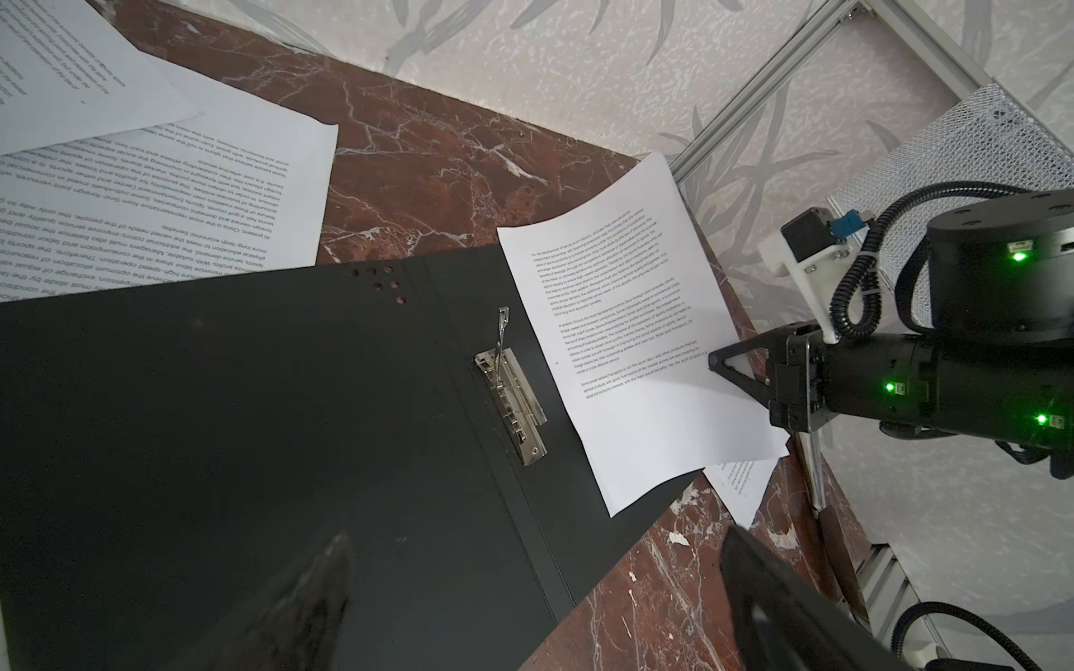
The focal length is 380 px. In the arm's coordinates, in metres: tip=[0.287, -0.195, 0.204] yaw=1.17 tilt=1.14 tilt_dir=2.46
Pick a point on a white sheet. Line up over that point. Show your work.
White sheet: pixel (91, 96)
Going straight down, the gripper lands at: (370, 585)
Error right in the image ≈ -0.253 m
Error up in the image ≈ 0.273 m
Image right, in the arm's axes = (cos(yaw), sin(yaw)) = (cos(1.17), sin(1.17)) = (0.390, 0.921)
Image up, in the arm's axes = (-sin(yaw), cos(yaw)) = (-0.921, 0.390)
Move = error right × image right + error up × image up = -0.253 × (0.390, 0.921) + 0.273 × (-0.921, 0.390) = (-0.350, -0.127) m
New position = tip + move = (0.287, -0.195) + (-0.350, -0.127) = (-0.063, -0.322) m
Distance to move = √((-0.350)² + (-0.127)²) = 0.372 m
Lined up already (within 0.02 m)? 0.372 ≥ 0.02, so no
